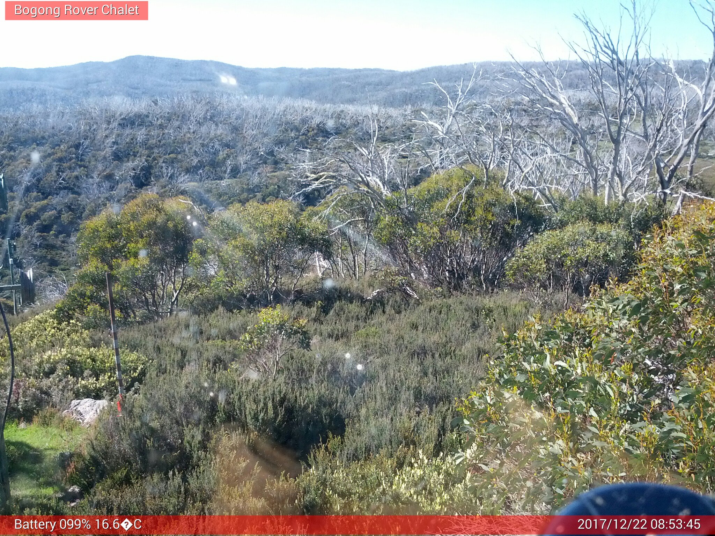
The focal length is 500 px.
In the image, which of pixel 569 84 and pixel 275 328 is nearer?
pixel 275 328

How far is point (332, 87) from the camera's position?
212 feet

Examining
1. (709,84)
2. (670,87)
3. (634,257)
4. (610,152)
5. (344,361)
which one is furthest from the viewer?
(610,152)

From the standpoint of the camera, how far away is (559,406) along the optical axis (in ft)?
8.75

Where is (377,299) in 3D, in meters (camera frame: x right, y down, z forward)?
(0.40, 0.64, 10.20)

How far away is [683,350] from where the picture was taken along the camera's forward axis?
2691 mm

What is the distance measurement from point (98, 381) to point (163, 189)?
2907 cm

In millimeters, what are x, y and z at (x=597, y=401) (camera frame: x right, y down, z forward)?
(1214, 675, 2514)

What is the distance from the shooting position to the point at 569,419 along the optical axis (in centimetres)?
251

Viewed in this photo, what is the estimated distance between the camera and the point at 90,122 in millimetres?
40625

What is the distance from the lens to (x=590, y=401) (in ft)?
8.33

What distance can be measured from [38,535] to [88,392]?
281cm

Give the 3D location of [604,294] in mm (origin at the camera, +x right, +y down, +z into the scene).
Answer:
(1728, 185, 3482)

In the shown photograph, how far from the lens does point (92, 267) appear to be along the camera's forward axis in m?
9.63

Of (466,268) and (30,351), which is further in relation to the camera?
(466,268)

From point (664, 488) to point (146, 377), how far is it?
17.8ft

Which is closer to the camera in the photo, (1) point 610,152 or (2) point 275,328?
(2) point 275,328

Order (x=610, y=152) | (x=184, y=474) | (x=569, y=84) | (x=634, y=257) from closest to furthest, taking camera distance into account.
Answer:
1. (x=184, y=474)
2. (x=634, y=257)
3. (x=610, y=152)
4. (x=569, y=84)

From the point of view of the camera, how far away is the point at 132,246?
962 cm

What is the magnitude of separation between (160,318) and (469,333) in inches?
238

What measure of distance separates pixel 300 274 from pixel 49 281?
14753 mm

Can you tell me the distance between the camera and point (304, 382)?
17.8ft

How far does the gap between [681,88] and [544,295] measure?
6430 millimetres
